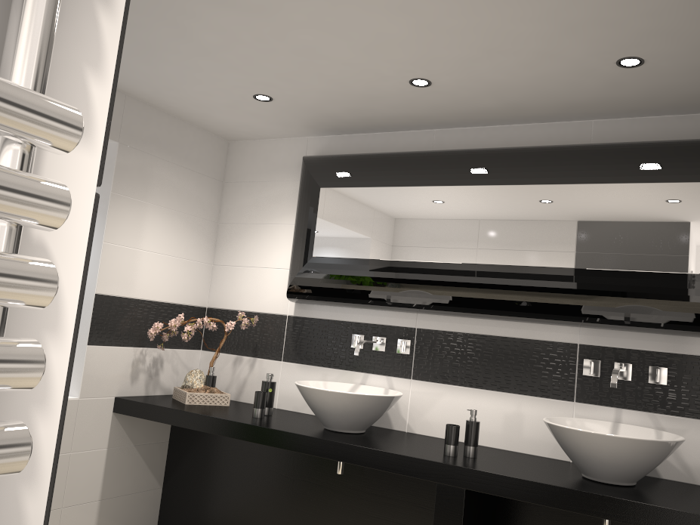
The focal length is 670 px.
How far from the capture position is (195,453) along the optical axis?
4.04 meters

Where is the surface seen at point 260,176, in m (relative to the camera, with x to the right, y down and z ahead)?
(-0.58, -0.56, 4.34)

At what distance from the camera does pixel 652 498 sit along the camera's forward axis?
2.52m

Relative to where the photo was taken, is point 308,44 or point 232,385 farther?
point 232,385

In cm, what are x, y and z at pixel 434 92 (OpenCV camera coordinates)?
(41, -82, 321)

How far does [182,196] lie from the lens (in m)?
4.16

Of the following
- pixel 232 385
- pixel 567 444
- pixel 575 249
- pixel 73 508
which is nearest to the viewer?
pixel 567 444

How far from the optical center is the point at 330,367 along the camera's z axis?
389 centimetres

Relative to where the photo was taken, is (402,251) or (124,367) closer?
(402,251)

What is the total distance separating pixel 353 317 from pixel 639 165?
5.65 feet

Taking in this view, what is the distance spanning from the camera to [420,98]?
3317 millimetres

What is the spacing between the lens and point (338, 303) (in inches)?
149

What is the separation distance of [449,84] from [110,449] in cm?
268

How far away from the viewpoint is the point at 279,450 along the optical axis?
3.76 meters

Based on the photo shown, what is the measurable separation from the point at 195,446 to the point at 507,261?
2189mm

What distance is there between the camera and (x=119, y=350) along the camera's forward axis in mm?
3790

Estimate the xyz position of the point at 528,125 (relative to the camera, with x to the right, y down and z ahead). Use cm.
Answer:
(94, -73, 351)

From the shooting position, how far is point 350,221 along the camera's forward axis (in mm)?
3653

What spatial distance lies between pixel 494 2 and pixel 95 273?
2506 mm

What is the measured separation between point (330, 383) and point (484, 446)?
2.91 ft

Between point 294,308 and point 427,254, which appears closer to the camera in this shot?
point 427,254

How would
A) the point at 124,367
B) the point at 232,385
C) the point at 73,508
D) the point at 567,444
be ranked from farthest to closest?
the point at 232,385, the point at 124,367, the point at 73,508, the point at 567,444

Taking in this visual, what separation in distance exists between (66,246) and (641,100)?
124 inches
